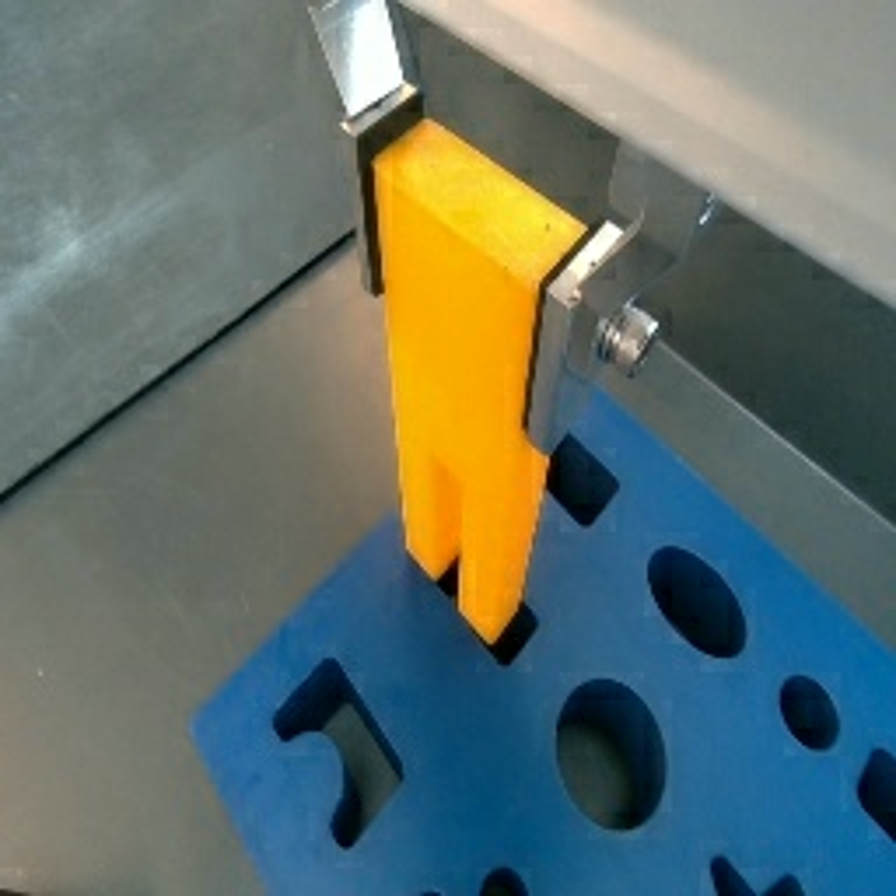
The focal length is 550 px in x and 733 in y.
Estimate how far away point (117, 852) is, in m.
0.239
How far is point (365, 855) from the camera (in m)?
0.194
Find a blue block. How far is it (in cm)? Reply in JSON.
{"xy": [750, 715], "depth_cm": 21.3}
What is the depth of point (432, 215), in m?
0.118
